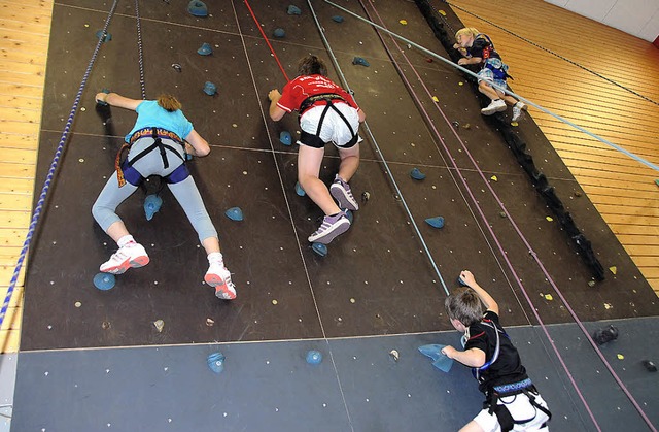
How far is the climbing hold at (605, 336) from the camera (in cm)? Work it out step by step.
Opposite edges: (593, 339), (618, 330)
Physical size ≈ 15.9 cm
Apparent size = √((618 − 593)² + (339 − 330)²) = 27 px
Focal length ≈ 480 px
Distance = focal length × physical size / apparent size = 480 × 15.9 / 27 = 282.7 cm
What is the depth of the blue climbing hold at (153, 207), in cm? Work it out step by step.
Opposite edges: (159, 196), (146, 219)
Physical size ≈ 12.9 cm
Apparent size = √((159 − 146)² + (219 − 196)²) = 26 px
Distance = focal length × physical size / apparent size = 480 × 12.9 / 26 = 238.2 cm
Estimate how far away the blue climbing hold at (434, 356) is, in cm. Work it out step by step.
Opposite edges: (423, 345), (449, 371)
Physical size ≈ 18.4 cm
Apparent size = √((449 − 423)² + (371 − 345)²) = 37 px
Distance = focal length × physical size / apparent size = 480 × 18.4 / 37 = 238.7 cm
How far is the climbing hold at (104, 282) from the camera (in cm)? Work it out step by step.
Opposite edges: (92, 280), (116, 280)
Physical size ≈ 9.9 cm
Apparent size = 116 − 92 = 24 px
Distance = focal length × physical size / apparent size = 480 × 9.9 / 24 = 198.0 cm
